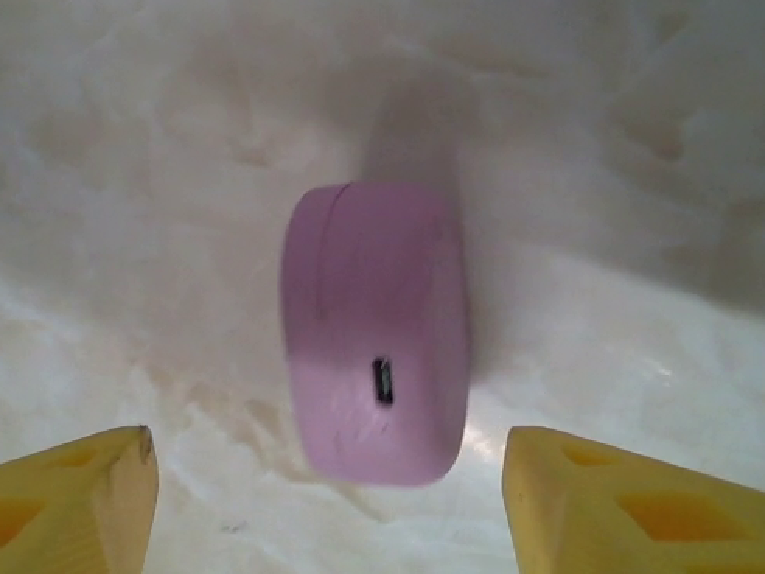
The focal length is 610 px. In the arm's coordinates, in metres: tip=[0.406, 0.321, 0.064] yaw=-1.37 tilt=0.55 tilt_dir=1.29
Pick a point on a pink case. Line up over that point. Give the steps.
Pink case: at (377, 329)
Spot straight below the gripper: (363, 421)
Gap right in the image ≈ 0.001 m
Gap up in the image ≈ 0.017 m
Image right, in the arm's axes = (cos(yaw), sin(yaw)) = (cos(-1.37), sin(-1.37)) = (0.199, -0.980)
Image up, in the arm's axes = (-sin(yaw), cos(yaw)) = (0.980, 0.199)
Move = gap right · image right + gap up · image up = 0.001 · (0.199, -0.980) + 0.017 · (0.980, 0.199) = (0.017, 0.002) m
Goal = tip + move = (0.406, 0.321) + (0.017, 0.002) = (0.423, 0.323) m
Length of the move = √(0.017² + 0.002²) = 0.017 m
Lined up before moving (within 0.02 m)? 0.017 < 0.02, so yes
